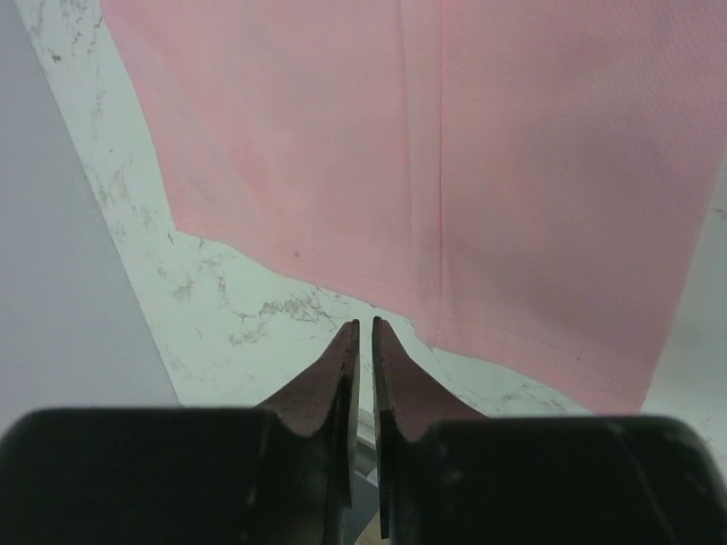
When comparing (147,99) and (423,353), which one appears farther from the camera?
(147,99)

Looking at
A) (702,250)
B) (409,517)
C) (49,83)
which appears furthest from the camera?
(49,83)

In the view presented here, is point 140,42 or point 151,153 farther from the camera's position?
point 151,153

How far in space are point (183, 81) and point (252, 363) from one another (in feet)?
0.791

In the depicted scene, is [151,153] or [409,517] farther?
[151,153]

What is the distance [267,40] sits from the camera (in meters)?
0.224

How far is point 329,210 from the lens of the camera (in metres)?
0.247

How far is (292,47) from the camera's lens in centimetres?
21.5

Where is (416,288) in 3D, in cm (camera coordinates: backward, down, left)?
(-22.7, 0.8, -2.4)

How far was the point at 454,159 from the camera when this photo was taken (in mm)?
183

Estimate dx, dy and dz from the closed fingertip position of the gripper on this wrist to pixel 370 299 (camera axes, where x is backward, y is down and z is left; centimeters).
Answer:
(-10.7, -0.4, -0.2)

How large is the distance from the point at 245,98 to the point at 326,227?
0.088 m

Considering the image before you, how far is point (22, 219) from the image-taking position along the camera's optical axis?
0.467 metres

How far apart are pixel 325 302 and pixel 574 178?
0.176m

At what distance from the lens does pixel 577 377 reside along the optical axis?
18.3 centimetres

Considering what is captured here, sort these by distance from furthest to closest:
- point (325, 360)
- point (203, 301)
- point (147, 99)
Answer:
1. point (203, 301)
2. point (147, 99)
3. point (325, 360)

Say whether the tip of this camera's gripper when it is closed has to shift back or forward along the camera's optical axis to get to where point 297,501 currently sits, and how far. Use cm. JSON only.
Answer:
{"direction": "back", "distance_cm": 10.8}

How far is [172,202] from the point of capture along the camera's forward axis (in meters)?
0.379

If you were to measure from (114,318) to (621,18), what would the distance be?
0.599 m

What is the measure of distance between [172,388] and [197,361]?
16.3cm

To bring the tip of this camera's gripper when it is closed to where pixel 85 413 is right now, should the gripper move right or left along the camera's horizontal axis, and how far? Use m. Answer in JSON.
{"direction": "left", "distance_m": 0.021}

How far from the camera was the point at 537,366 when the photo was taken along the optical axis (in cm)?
19.1

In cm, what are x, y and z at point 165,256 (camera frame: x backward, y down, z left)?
(-44.2, -1.8, 20.4)

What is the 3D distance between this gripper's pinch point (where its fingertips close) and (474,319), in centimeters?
7.6

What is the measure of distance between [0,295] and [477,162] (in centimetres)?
52.5

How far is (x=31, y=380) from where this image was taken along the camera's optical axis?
50.1cm

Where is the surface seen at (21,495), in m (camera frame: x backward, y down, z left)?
(-0.032, 0.016, 0.026)
